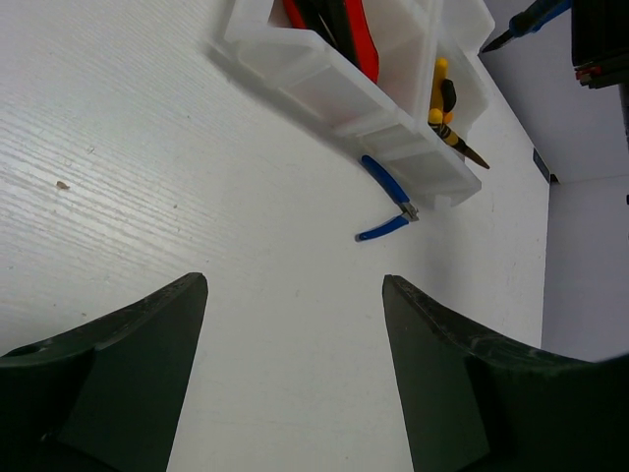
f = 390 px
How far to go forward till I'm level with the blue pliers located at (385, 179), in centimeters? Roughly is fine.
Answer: ~25 centimeters.
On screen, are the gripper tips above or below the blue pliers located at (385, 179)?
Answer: Below.
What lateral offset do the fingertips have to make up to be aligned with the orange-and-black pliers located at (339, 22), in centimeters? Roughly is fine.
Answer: 3 centimeters right.
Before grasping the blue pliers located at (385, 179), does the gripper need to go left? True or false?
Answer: False.
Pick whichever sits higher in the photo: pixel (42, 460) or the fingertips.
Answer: The fingertips.
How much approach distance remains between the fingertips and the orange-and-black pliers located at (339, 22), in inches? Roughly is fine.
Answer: ~11 inches.
